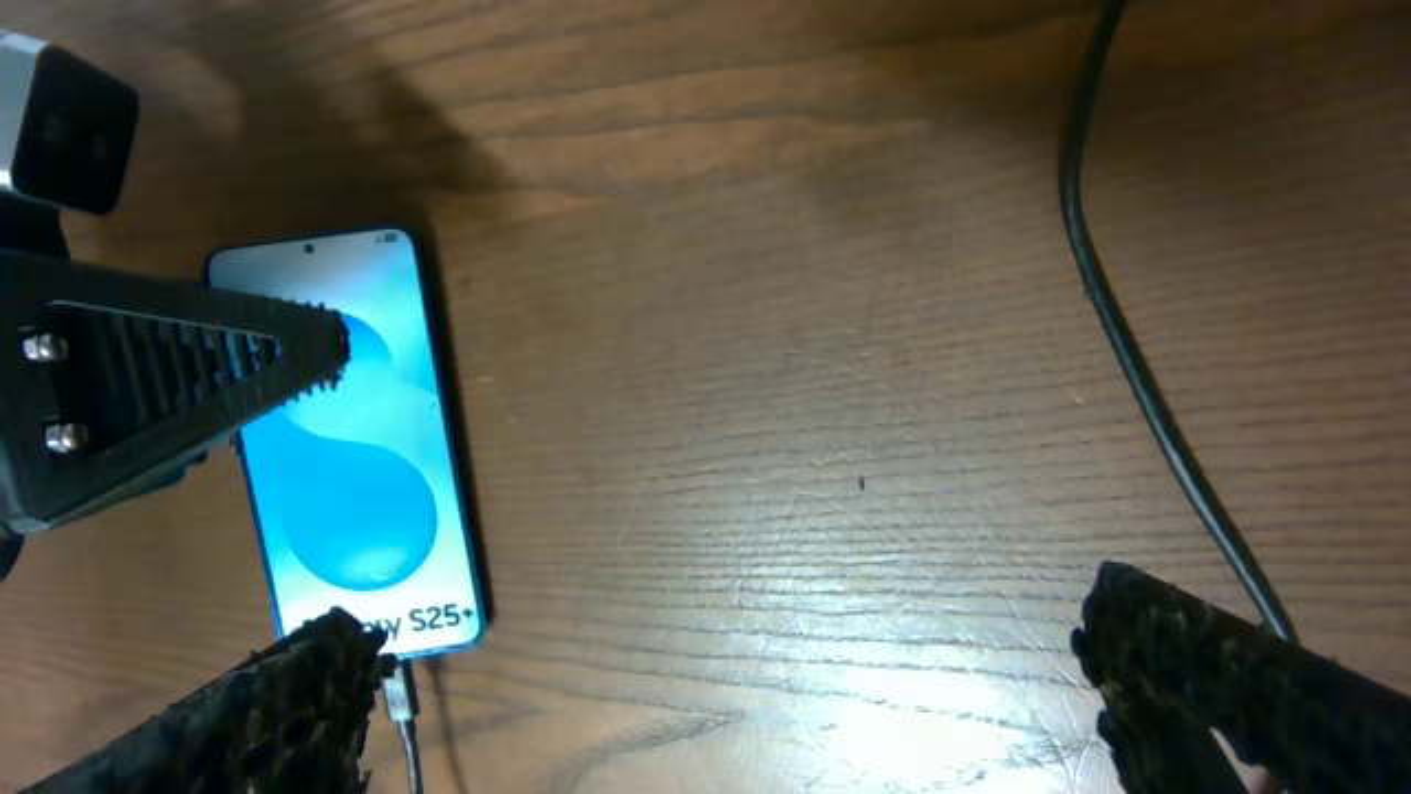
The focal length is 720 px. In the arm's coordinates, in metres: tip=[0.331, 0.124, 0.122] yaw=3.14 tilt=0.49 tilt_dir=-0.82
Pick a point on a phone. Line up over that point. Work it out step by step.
Phone: pixel (360, 495)
Where the gripper would land: (847, 476)
Error right in the image ≈ -0.174 m
Error up in the image ≈ -0.016 m
Image right, in the arm's axes = (cos(yaw), sin(yaw)) = (cos(3.14), sin(3.14)) = (-1.000, 0.002)
Image up, in the arm's axes = (-sin(yaw), cos(yaw)) = (-0.002, -1.000)
Move = error right · image right + error up · image up = -0.174 · (-1.000, 0.002) + (-0.016) · (-0.002, -1.000) = (0.174, 0.016) m
Target = tip + move = (0.331, 0.124) + (0.174, 0.016) = (0.505, 0.140) m
Distance to move = √(0.174² + 0.016²) = 0.175 m
Already lined up (within 0.02 m)? 0.175 ≥ 0.02, so no
